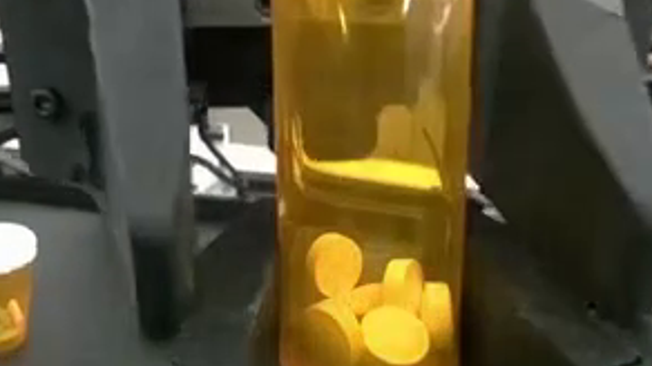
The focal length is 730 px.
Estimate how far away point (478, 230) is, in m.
0.090
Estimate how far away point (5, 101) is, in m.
0.147
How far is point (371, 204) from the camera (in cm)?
8.2
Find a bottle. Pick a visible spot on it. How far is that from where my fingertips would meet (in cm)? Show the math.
Where the fingertips would meet: pixel (352, 223), depth ≈ 10.9 cm
Bottle: pixel (374, 119), depth ≈ 8.1 cm
Ahead = object depth - fingertip depth = 8.1 - 10.9 = -2.8 cm
Right of the fingertips ≈ 0.0 cm
Down from the fingertips ≈ -1.6 cm
Distance = sqrt(ahead^2 + right^2 + down^2) = sqrt((-2.8)^2 + 0.0^2 + (-1.6)^2) = 3.2 cm
